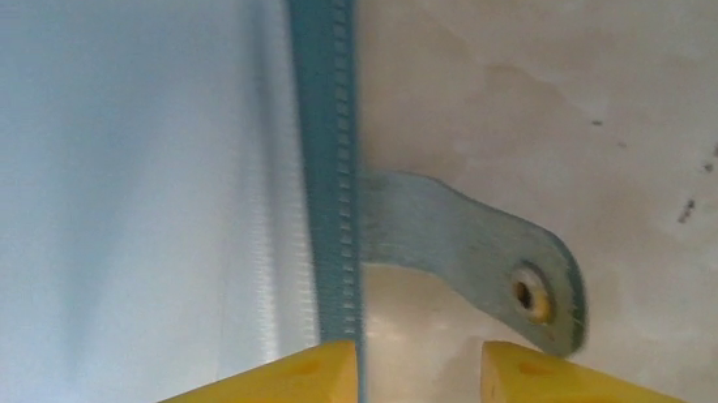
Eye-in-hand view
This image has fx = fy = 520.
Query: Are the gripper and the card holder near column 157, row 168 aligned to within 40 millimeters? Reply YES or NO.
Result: NO
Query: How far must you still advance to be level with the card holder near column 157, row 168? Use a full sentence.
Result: Along where the gripper points, the separation between its tips and the card holder near column 157, row 168 is 2.1 centimeters.
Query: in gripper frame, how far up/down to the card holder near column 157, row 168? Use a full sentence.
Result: For the arm to point straight at the card holder near column 157, row 168, its up/down shift in the gripper's own frame is 3.0 centimeters up.
